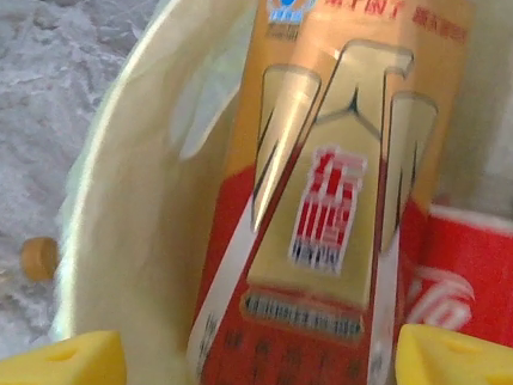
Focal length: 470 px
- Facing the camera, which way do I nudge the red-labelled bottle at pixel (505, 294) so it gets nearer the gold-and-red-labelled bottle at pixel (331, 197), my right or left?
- Right.
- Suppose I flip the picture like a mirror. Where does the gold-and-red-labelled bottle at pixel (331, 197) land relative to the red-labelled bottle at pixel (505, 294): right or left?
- Right.
